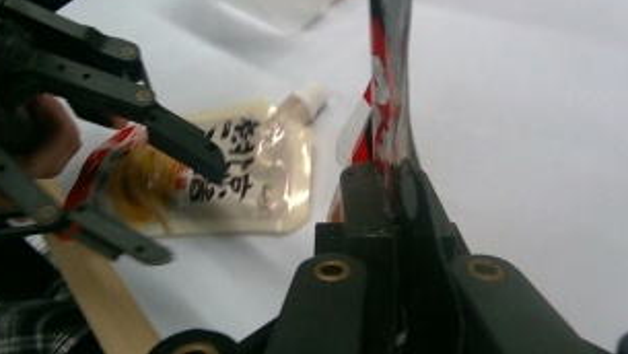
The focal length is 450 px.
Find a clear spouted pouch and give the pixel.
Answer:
(250, 173)

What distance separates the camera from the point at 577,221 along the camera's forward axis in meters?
0.187

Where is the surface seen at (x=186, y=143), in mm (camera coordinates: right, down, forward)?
(-53, -14, 191)

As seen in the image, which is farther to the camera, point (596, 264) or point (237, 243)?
point (237, 243)

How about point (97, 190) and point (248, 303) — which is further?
point (97, 190)

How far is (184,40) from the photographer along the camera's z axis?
379 mm

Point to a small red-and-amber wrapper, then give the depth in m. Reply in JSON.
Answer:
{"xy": [126, 178], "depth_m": 0.275}

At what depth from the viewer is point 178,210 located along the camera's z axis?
256 millimetres

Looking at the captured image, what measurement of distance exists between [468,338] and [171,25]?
1.309 ft

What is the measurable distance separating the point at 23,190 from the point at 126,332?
103 millimetres

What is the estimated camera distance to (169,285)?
0.808 feet

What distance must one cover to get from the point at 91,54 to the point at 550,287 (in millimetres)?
217

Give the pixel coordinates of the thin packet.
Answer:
(390, 81)

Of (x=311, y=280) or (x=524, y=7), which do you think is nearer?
(x=311, y=280)

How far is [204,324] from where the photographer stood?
0.743 feet

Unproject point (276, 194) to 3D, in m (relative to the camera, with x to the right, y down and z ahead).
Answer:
(-0.019, 0.009, 0.240)

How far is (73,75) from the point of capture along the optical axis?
0.190 metres

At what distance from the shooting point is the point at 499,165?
8.48 inches

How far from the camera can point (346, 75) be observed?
28.9 cm

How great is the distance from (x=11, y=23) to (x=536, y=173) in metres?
0.239
